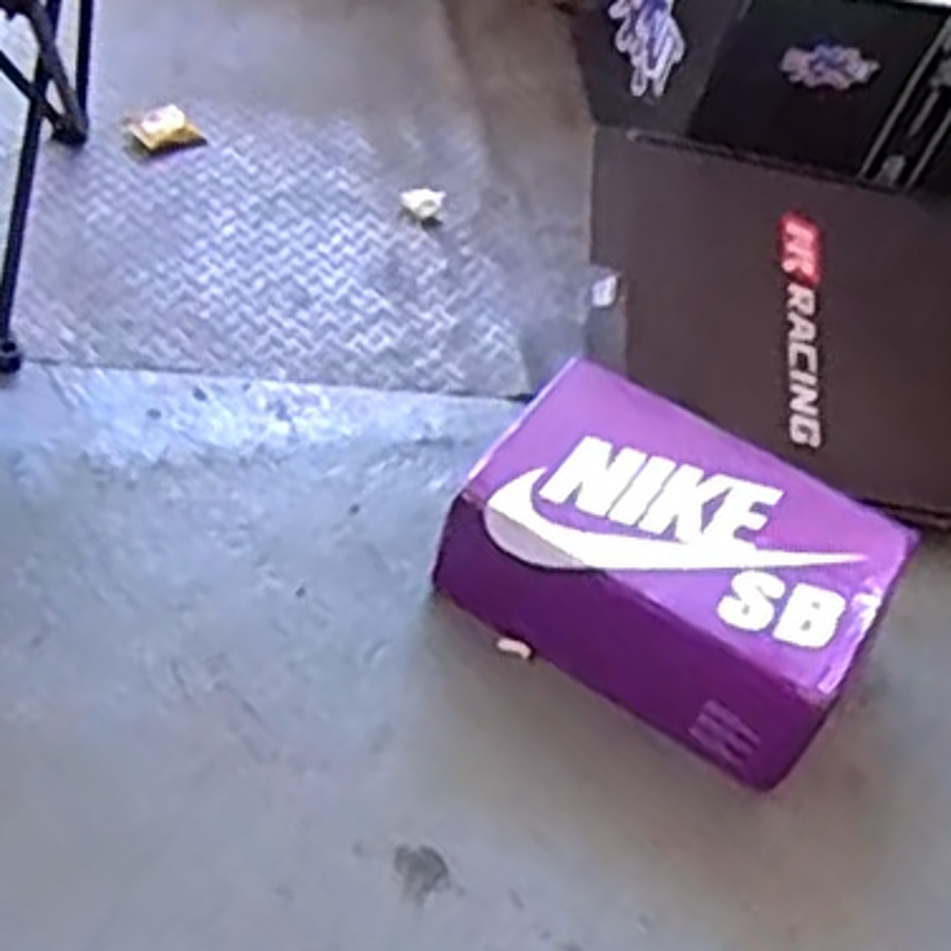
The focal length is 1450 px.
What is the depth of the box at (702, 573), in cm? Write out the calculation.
Edges: (480, 460), (852, 674)
Actual size ≈ 35.2 cm
Size in pixels = sqrt((852 - 480)^2 + (674 - 460)^2) = 429 px
Distance from the camera = focal length * actual size / size in pixels = 1450 * 35.2 / 429 = 119.0 cm
